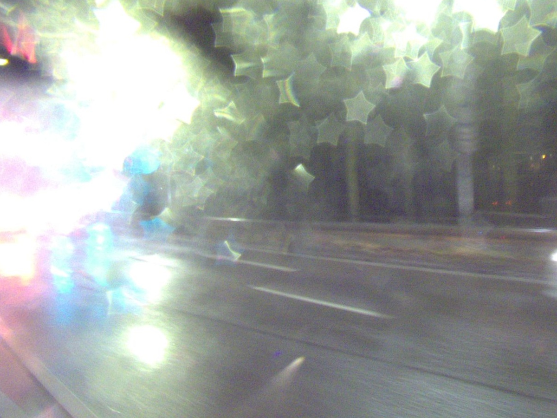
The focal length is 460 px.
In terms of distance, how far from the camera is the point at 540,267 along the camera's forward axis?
7804 mm

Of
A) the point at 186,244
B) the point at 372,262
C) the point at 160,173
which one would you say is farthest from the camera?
the point at 160,173

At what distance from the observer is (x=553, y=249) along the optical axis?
9.45 metres

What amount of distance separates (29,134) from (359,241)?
3475cm

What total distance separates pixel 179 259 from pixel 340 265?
13.5 feet

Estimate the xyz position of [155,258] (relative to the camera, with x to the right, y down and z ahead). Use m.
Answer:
(-3.13, 1.25, 12.32)

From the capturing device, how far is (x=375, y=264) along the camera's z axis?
1019cm

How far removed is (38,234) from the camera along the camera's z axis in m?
24.1

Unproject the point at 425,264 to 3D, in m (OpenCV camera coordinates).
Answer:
(3.05, 1.11, 9.37)

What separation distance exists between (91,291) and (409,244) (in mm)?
35142

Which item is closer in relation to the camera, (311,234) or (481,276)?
(481,276)

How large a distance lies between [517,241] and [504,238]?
0.25m

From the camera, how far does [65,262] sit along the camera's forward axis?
1220cm

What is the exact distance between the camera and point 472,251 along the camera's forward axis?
9.26 metres

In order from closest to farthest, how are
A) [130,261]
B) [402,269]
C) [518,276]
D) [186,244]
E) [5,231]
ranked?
[518,276] → [402,269] → [130,261] → [186,244] → [5,231]

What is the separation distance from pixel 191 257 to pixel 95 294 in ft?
103

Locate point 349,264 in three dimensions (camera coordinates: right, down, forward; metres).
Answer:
(1.79, 1.37, 11.55)

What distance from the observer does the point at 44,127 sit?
38.8 meters

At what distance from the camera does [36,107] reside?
38371 millimetres

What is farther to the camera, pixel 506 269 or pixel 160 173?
pixel 160 173

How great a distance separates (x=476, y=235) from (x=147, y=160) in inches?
1153

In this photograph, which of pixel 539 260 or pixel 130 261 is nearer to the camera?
pixel 539 260

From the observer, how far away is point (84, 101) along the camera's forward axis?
32.1m
